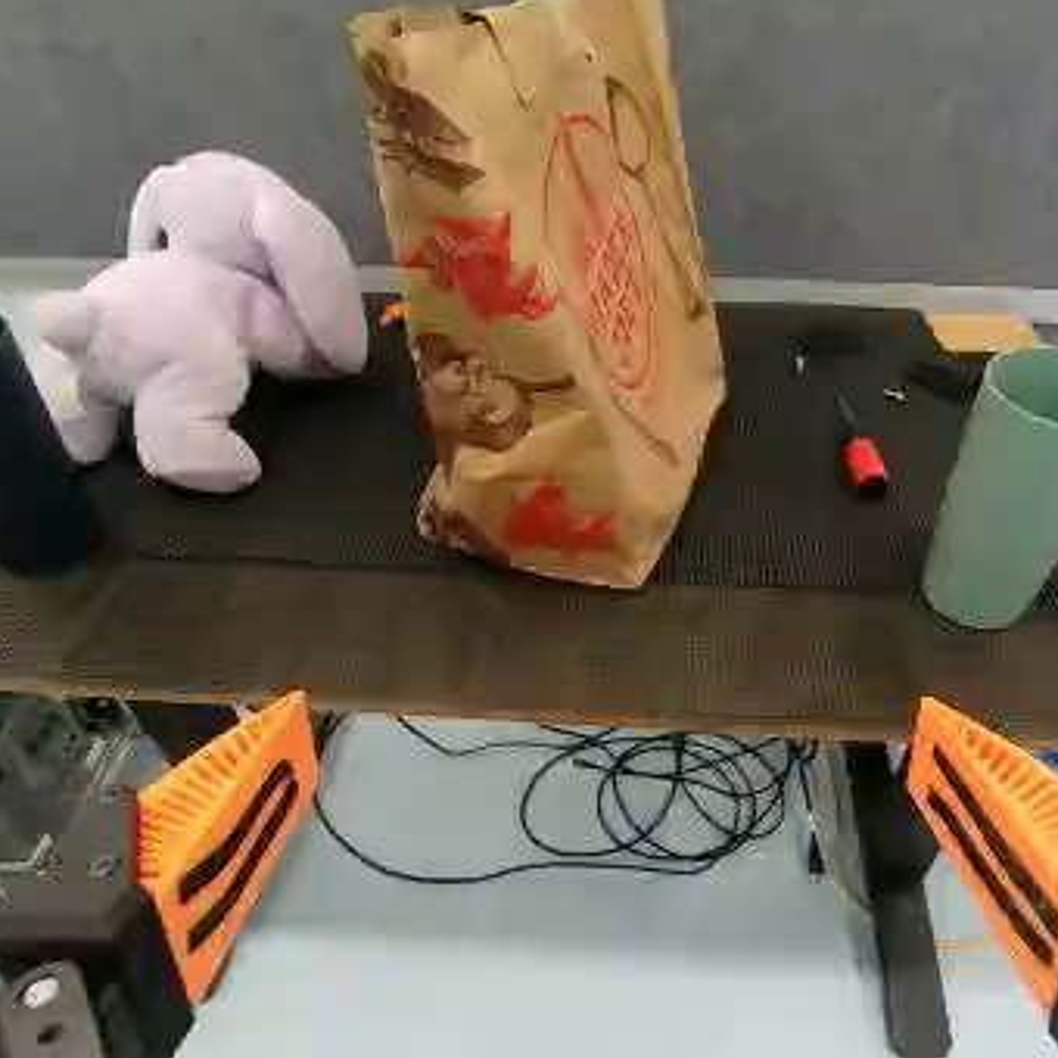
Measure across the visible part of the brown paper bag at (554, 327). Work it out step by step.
Physical size: about 34.0 cm
Endpoints: (512, 3), (588, 586)
Size in pixels = sqrt((588 - 512)^2 + (586 - 3)^2) = 588 px
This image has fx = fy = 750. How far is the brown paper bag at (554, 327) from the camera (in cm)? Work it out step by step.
Distance = focal length * physical size / size in pixels = 750 * 34.0 / 588 = 43.4 cm
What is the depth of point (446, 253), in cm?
35.8
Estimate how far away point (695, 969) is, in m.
0.943
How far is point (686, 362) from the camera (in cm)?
65.6
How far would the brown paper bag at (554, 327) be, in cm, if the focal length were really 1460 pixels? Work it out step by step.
Distance = focal length * physical size / size in pixels = 1460 * 34.0 / 588 = 84.4 cm
